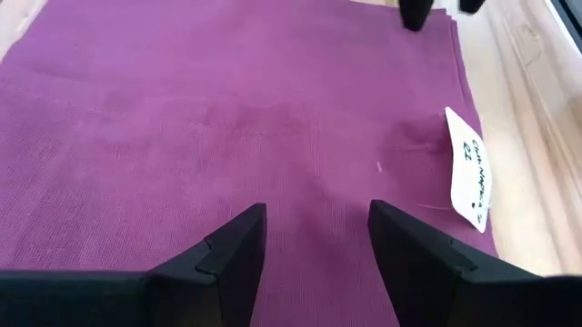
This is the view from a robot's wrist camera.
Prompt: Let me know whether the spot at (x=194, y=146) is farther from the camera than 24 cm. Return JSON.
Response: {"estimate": false}

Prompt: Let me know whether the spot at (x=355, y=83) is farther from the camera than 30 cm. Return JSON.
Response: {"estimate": false}

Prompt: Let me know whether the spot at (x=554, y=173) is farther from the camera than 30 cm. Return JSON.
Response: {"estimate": false}

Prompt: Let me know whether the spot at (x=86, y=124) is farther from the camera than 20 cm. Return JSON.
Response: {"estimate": false}

